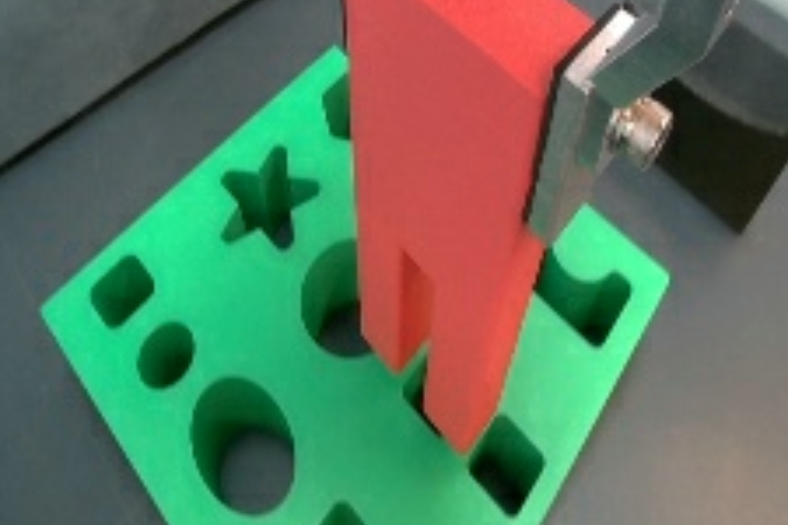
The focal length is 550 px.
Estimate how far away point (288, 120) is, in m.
0.330
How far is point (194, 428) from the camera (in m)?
0.250
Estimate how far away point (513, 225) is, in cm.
13.5
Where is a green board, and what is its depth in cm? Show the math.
Pixel: (208, 323)
Opposite edges: (114, 241), (544, 510)
Size in the image = sqrt((544 - 114)**2 + (510 - 241)**2) = 507 px
Physical size ~ 23.6 cm
Distance from the camera = focal length * physical size / size in the image = 550 * 23.6 / 507 = 25.6 cm
